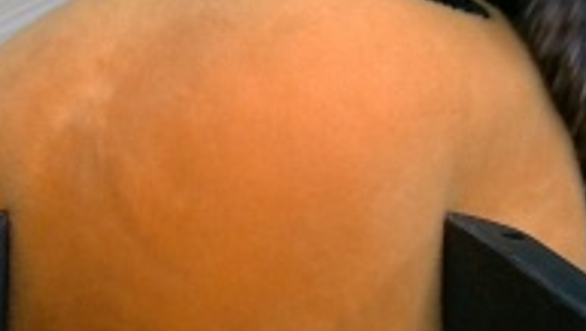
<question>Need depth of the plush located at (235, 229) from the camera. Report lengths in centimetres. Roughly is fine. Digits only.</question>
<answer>8</answer>
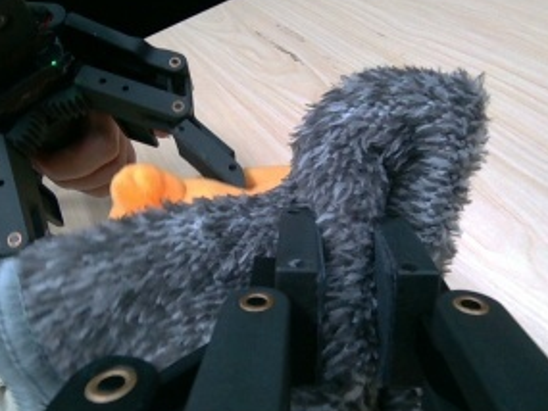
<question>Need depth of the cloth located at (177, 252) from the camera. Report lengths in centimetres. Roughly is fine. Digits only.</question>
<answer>10</answer>
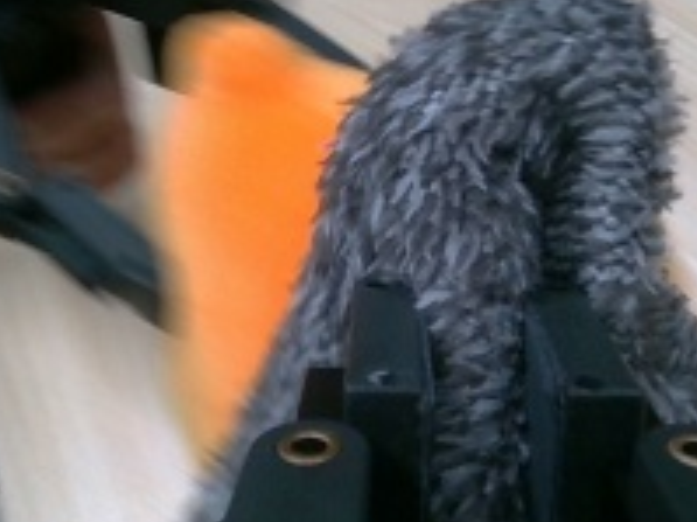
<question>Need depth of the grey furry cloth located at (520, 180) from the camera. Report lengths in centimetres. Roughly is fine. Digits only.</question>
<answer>9</answer>
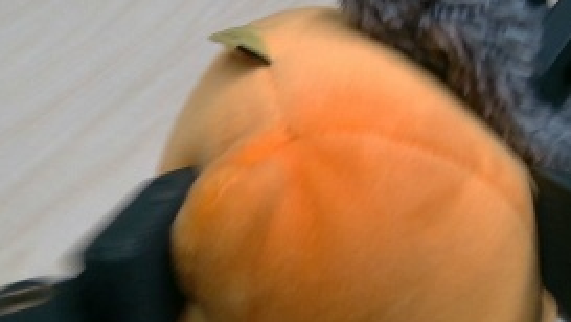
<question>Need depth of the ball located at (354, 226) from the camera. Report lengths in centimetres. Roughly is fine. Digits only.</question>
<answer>7</answer>
